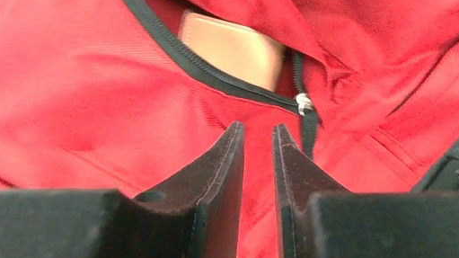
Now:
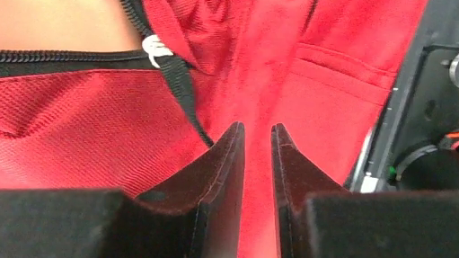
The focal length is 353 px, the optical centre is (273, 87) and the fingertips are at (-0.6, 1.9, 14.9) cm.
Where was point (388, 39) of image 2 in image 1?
[433, 142]
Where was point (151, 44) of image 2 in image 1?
[302, 98]
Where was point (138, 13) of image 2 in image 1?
[302, 76]
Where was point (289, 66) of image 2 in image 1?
[361, 139]
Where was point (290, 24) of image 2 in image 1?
[377, 113]
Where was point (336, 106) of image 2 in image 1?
[380, 176]
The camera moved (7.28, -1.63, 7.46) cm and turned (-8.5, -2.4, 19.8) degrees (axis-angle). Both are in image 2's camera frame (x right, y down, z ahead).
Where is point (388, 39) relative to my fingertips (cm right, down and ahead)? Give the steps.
Match in image 1: (433, 142)
Lens distortion: small
Without the rotation = (433, 142) rotated by (8.5, 2.4, -19.8) degrees = (451, 30)
Parallax in x = 451 - 388 = 63 px
Pixels from centre = 451 - 273 = 178 px
Depth = (focal length * move right - pixels from centre * move ahead) / parallax = (353 * 7.28 - 178 * 7.46) / 63 = (2569.84 - 1327.88) / 63 = 1241.96 / 63 = 19.7 cm
Right of the camera = (x - centre x) * depth / focal length = (388 - 273) * 19.7 / 353 = 6.4 cm
Down from the camera = (y - centre y) * depth / focal length = (39 - 87) * 19.7 / 353 = -2.7 cm
From the fingertips = (right, down, depth) - fingertips = (6.4, -2.7, 19.7) - (-0.6, 1.9, 14.9) = (7.0, -4.6, 4.8) cm
Between the fingers? no
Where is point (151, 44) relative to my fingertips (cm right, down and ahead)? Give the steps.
Match in image 1: (302, 98)
Lens distortion: small
Without the rotation = (302, 98) rotated by (8.5, 2.4, -19.8) degrees = (310, 33)
Parallax in x = 310 - 151 = 159 px
Pixels from centre = 310 - 273 = 37 px
Depth = (focal length * move right - pixels from centre * move ahead) / parallax = (353 * 7.28 - 37 * 7.46) / 159 = (2569.84 - 276.02) / 159 = 2293.82 / 159 = 14.4 cm
Right of the camera = (x - centre x) * depth / focal length = (151 - 273) * 14.4 / 353 = -5.0 cm
Down from the camera = (y - centre y) * depth / focal length = (44 - 87) * 14.4 / 353 = -1.8 cm
From the fingertips = (right, down, depth) - fingertips = (-5.0, -1.8, 14.4) - (-0.6, 1.9, 14.9) = (-4.4, -3.7, -0.5) cm
Between the fingers? no
